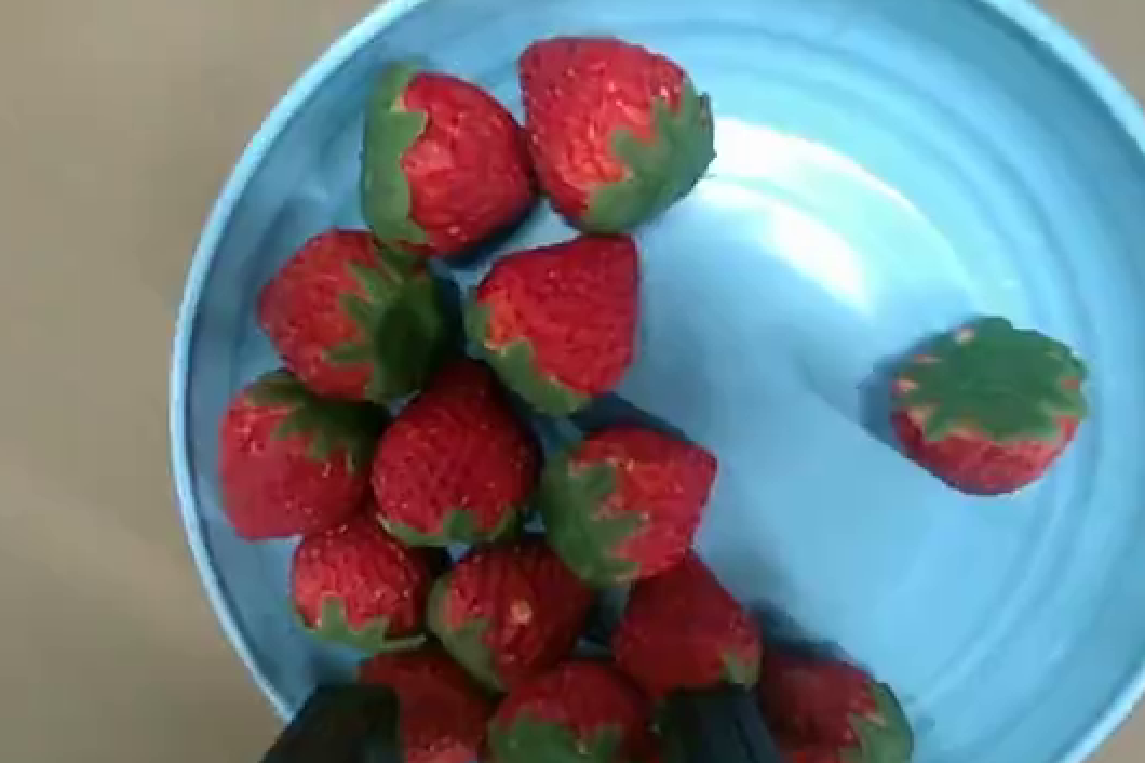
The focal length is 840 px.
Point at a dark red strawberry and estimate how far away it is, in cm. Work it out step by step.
Location: (621, 132)
Endpoints: (609, 38), (631, 227)
Span in the image = √((631 − 609)² + (227 − 38)²) = 190 px
Actual span ≈ 3.1 cm
Depth = focal length × actual span ÷ span in the image = 840 × 3.1 ÷ 190 = 13.7 cm
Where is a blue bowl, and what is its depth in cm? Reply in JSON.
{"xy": [934, 165], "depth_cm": 15.4}
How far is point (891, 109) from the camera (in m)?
0.151
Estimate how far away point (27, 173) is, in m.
0.176
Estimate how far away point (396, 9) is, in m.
0.135
